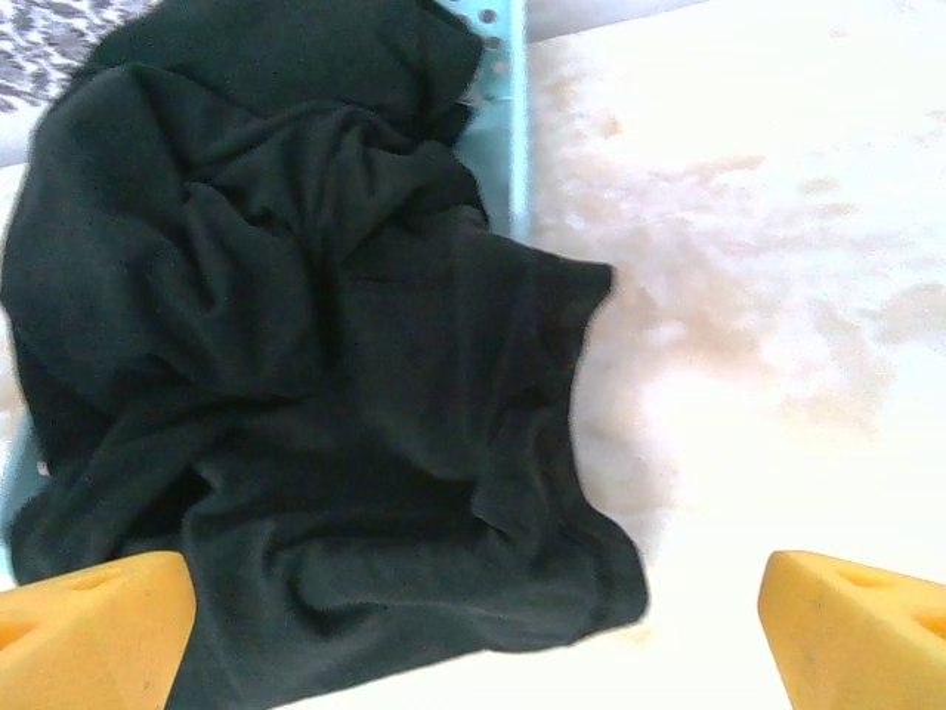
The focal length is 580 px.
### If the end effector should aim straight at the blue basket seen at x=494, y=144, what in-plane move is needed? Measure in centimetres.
To point right at the blue basket seen at x=494, y=144, I need to shift 1.3 cm to the right and 4.0 cm up.

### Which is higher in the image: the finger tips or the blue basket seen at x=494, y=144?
The blue basket seen at x=494, y=144 is higher in the image.

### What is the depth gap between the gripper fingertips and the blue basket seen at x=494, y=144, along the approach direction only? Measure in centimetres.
Depth-wise, along the approach, the blue basket seen at x=494, y=144 lies in front of the fingers by 28.7 cm.

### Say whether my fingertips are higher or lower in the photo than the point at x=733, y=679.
In the photo, the fingertips appear higher than the point at x=733, y=679.

